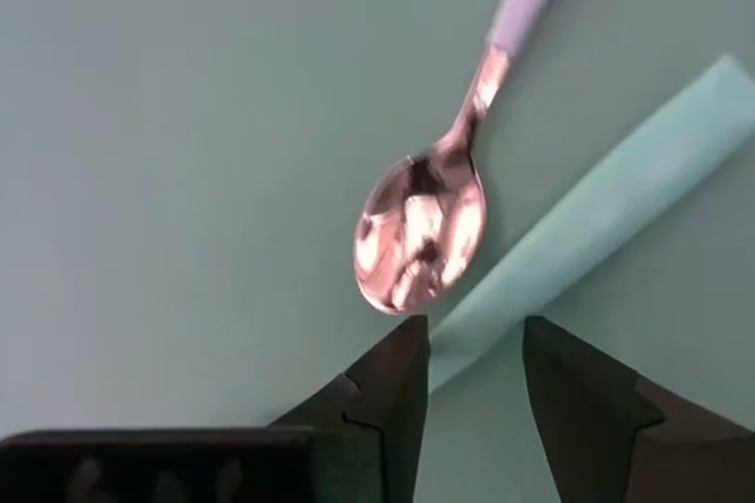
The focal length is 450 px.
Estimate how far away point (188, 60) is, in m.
0.116
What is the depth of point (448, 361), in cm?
11.6
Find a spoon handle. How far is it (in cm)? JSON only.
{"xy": [508, 39], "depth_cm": 10.8}
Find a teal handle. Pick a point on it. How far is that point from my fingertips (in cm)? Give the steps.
Where the fingertips would meet: pixel (478, 335), depth ≈ 11.0 cm
Teal handle: pixel (701, 126), depth ≈ 9.9 cm
Forward = object depth − fingertip depth = 9.9 − 11.0 = -1.1 cm
Right of the fingertips ≈ 4.8 cm
Down from the fingertips ≈ -4.8 cm
Total distance = √(forward² + right² + down²) = √((-1.1)² + 4.8² + (-4.8)²) = 6.9 cm
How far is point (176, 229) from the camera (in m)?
0.120
